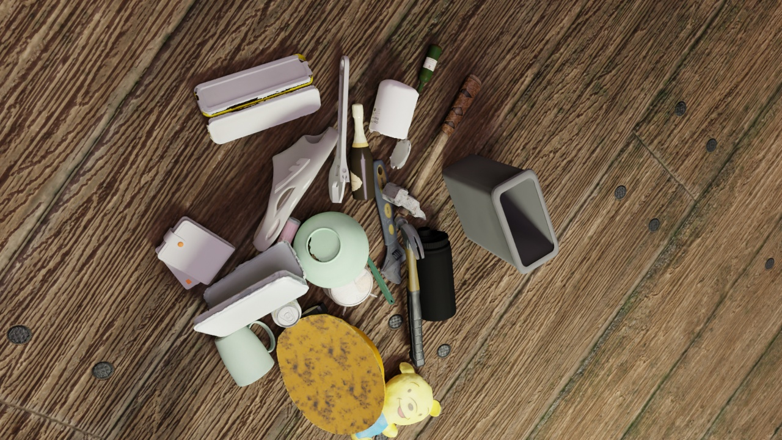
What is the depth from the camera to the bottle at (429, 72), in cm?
110.4
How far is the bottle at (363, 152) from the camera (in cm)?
109.0
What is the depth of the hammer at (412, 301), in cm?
116.8
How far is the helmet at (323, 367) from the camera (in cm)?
114.5
